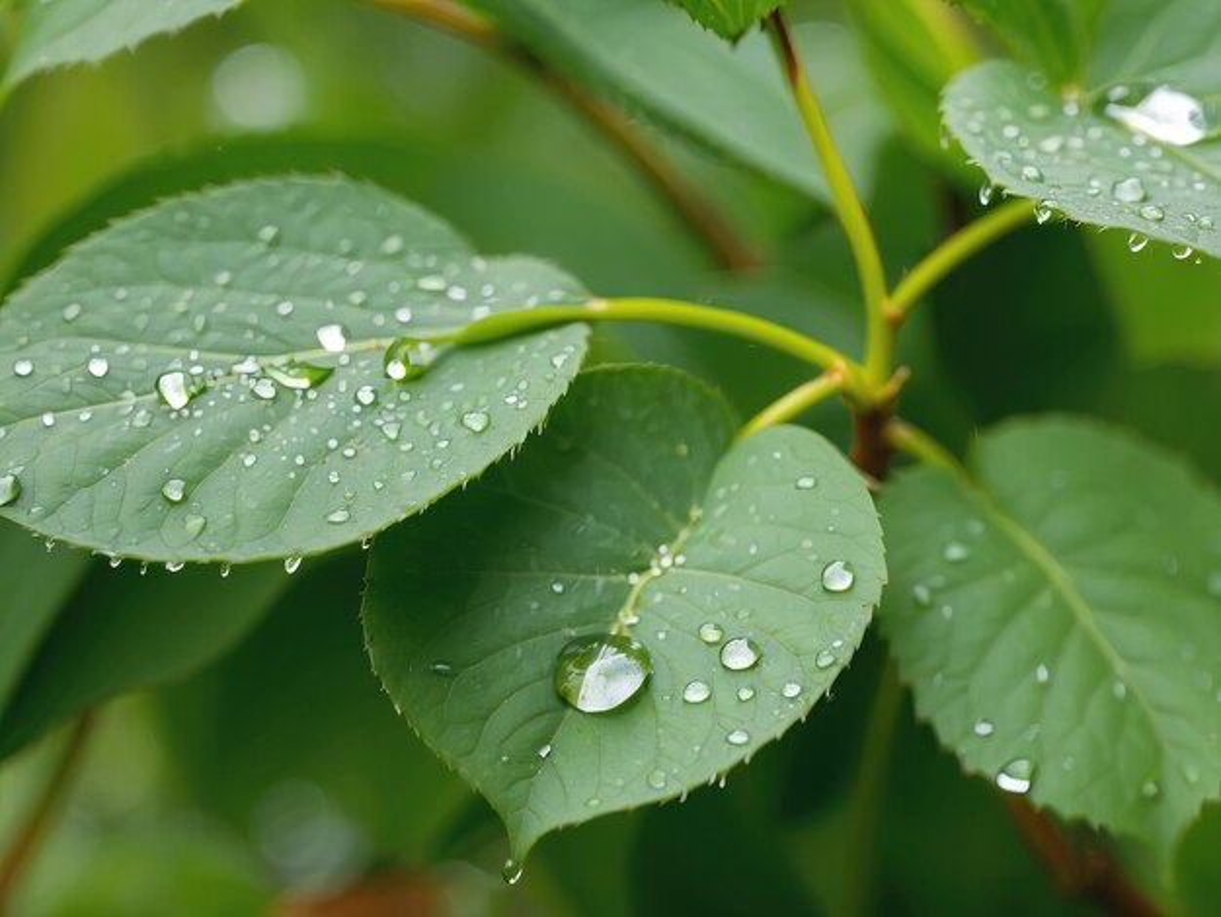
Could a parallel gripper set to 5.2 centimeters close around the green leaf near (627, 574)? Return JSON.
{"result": true}
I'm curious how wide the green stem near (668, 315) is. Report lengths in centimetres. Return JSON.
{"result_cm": 0.2}
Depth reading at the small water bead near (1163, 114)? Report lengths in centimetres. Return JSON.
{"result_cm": 17.9}
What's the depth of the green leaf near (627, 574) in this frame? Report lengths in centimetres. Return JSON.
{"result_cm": 16.6}
